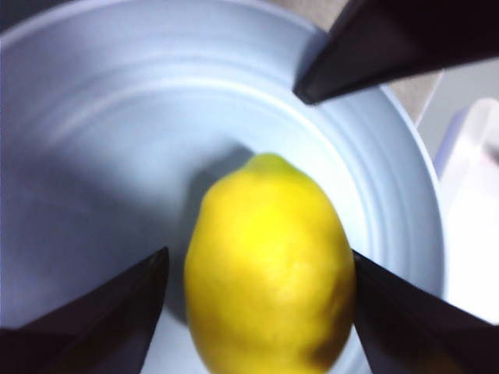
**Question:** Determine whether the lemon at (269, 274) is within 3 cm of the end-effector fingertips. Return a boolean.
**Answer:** false

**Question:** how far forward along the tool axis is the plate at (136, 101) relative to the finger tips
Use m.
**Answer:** 0.039

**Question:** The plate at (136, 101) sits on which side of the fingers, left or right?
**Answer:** left

